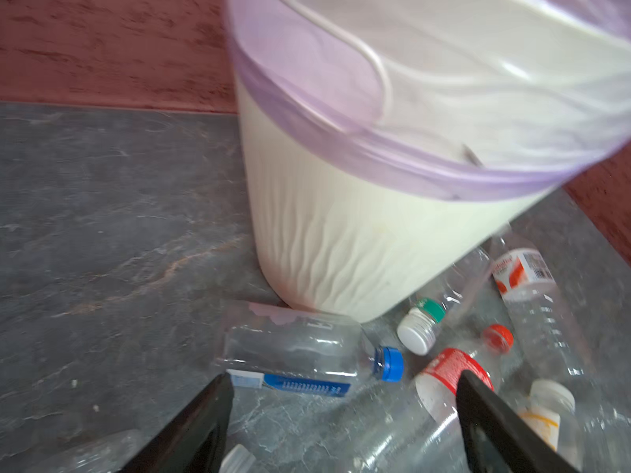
Reading across the image the way English is read, which one comes later, the red-labelled bottle at (x=452, y=369) or the blue-capped bottle at (x=296, y=351)?
the red-labelled bottle
If the photo were cut along a vertical line running between the blue-capped bottle at (x=296, y=351) and the red-labelled bottle at (x=452, y=369), which piece would hold the red-labelled bottle at (x=452, y=369), the right or left one?
right
